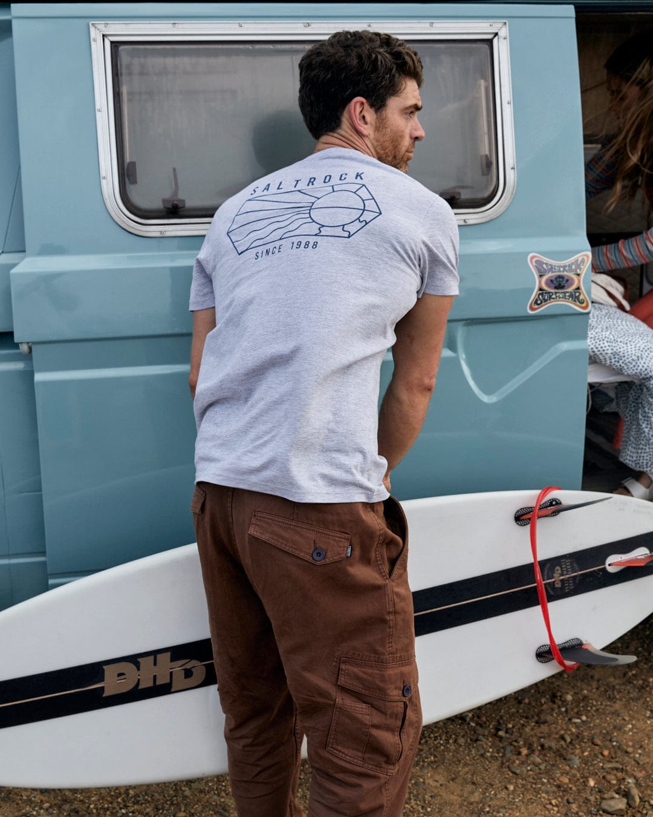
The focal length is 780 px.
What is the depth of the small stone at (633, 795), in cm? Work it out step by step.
Endpoints: (633, 783), (633, 808)
Real size ≈ 6.8 cm
Apparent size = 808 − 783 = 25 px
Depth = focal length × real size ÷ apparent size = 780 × 6.8 ÷ 25 = 212.2 cm
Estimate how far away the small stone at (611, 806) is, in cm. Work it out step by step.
Endpoints: (599, 805), (627, 805)
Real size ≈ 7.3 cm
Apparent size = 627 − 599 = 28 px
Depth = focal length × real size ÷ apparent size = 780 × 7.3 ÷ 28 = 203.4 cm
